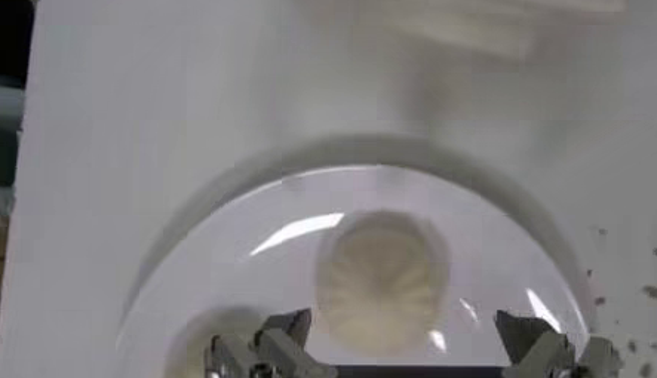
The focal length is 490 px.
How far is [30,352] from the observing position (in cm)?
33.5

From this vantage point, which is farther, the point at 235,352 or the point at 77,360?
the point at 77,360

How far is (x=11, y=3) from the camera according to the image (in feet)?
2.63

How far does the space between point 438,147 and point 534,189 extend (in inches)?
2.94

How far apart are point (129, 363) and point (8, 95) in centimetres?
73.0

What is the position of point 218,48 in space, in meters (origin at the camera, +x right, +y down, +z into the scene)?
(-0.074, -0.096, 0.344)

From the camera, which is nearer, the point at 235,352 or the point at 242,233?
the point at 235,352

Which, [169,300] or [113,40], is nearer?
[169,300]

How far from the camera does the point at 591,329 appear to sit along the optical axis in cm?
32.1

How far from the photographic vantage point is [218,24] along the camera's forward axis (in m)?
0.34

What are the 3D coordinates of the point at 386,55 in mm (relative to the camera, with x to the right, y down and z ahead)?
(41, -92, 338)

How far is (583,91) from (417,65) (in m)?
0.12

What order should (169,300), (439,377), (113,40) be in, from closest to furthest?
(439,377), (169,300), (113,40)

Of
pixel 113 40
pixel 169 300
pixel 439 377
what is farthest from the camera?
pixel 113 40

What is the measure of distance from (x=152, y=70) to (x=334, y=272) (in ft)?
0.60

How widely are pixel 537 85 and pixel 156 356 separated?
313 mm

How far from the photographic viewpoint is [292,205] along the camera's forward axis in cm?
31.2

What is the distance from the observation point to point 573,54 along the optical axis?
33.3cm

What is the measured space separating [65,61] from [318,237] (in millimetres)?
208

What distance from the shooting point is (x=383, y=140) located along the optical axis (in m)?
0.34

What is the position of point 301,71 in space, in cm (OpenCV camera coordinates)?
(-1.7, -8.0, 34.0)

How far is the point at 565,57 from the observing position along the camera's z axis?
33.3 cm

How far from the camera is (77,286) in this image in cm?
33.7
